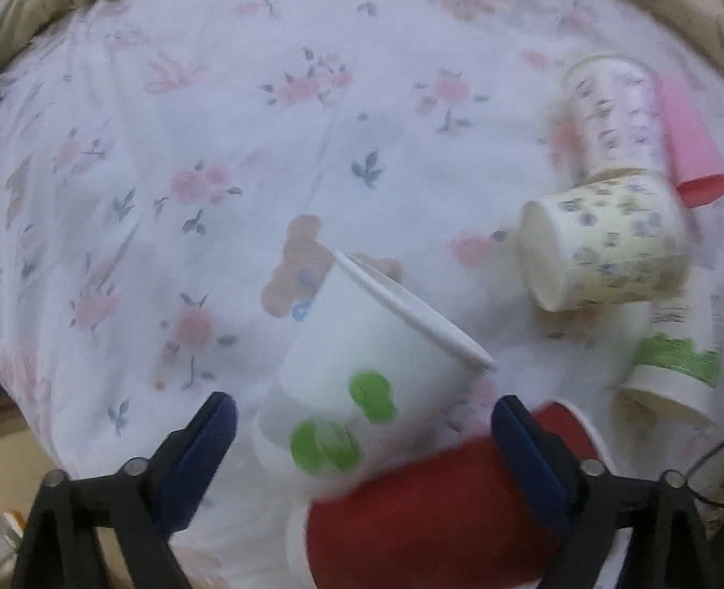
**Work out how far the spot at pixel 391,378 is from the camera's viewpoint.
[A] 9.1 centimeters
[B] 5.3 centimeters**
A

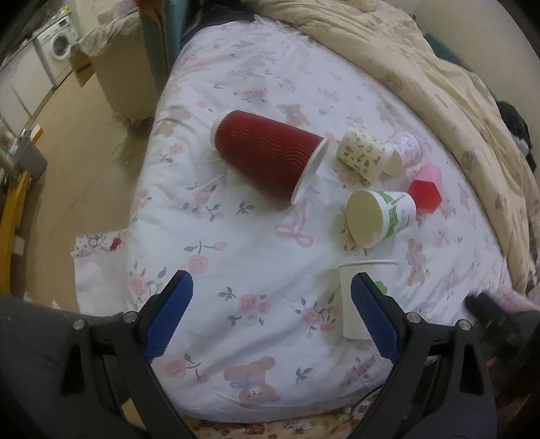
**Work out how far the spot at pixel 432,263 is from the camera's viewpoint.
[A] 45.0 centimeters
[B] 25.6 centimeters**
B

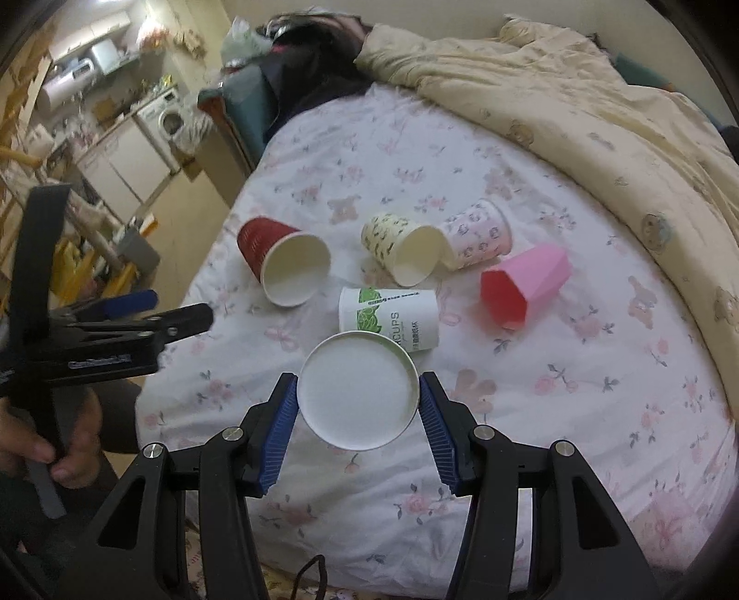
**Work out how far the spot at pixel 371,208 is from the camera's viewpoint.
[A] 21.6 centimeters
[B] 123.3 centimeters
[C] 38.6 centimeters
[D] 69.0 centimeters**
C

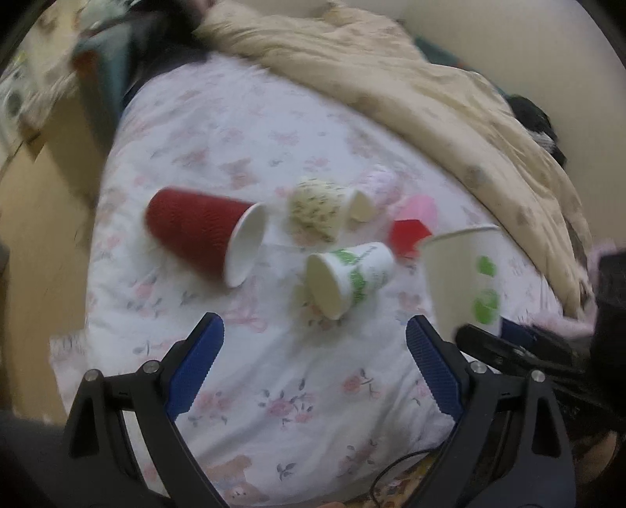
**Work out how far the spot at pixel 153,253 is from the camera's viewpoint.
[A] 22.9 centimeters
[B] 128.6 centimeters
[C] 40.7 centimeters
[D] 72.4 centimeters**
A

